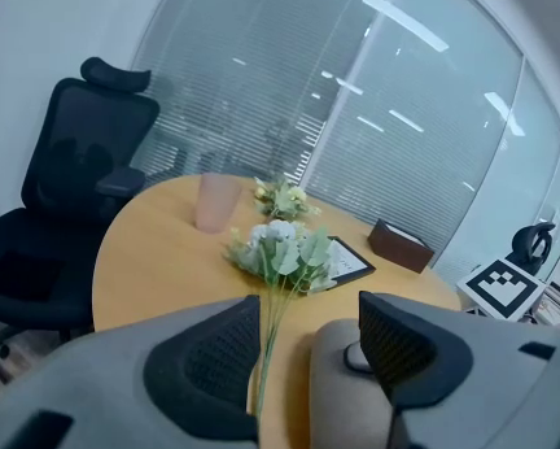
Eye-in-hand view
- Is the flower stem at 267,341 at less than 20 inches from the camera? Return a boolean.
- true
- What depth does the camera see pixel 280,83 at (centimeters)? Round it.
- 75 centimeters
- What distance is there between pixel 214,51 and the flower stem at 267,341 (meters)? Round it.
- 1.09 meters
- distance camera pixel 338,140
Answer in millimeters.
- 832 millimeters
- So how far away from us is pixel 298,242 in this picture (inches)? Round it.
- 12 inches
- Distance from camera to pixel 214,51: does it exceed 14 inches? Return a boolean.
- true
